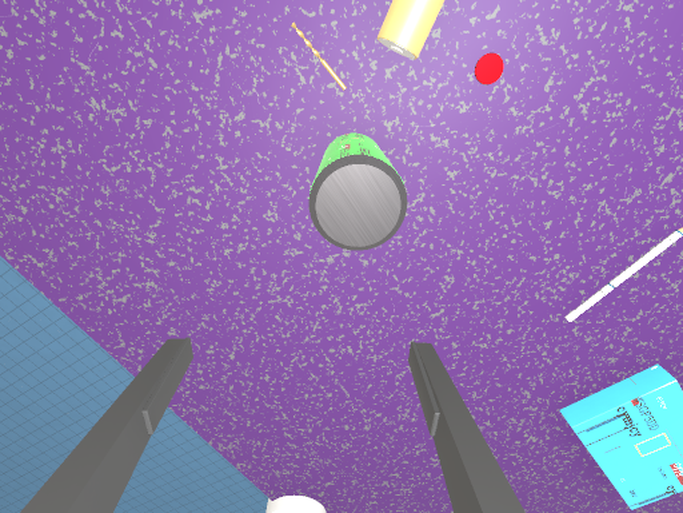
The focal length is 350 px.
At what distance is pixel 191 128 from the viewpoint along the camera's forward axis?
294 millimetres

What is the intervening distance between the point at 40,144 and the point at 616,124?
49.2cm

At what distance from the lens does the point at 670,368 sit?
1.295 feet

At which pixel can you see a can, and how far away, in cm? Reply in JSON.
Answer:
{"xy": [356, 195], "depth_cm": 18.0}

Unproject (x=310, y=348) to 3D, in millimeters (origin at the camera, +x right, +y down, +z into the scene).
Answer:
(-35, 102, 388)

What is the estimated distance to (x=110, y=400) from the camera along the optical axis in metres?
1.342

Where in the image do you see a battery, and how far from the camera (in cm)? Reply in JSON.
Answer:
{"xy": [408, 26], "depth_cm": 23.4}

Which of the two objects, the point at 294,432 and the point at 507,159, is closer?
the point at 507,159

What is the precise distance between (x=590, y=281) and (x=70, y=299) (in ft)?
1.768

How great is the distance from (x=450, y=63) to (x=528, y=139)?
0.093 metres

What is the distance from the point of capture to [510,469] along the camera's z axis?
469 mm

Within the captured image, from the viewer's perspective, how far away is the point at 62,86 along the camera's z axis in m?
0.281

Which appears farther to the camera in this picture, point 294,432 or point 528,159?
point 294,432

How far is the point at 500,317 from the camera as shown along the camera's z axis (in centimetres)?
36.9

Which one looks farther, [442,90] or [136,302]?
[136,302]

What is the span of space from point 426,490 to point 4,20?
2.209 ft

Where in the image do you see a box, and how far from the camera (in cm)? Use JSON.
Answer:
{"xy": [635, 434], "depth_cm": 40.3}

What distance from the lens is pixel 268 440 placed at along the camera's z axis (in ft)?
1.477

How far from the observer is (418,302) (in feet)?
1.188

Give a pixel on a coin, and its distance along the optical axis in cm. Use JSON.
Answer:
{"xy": [488, 68], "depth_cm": 27.1}

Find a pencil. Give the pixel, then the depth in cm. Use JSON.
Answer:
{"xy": [626, 274], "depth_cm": 34.0}

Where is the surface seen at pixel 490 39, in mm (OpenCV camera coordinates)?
(114, -166, 265)
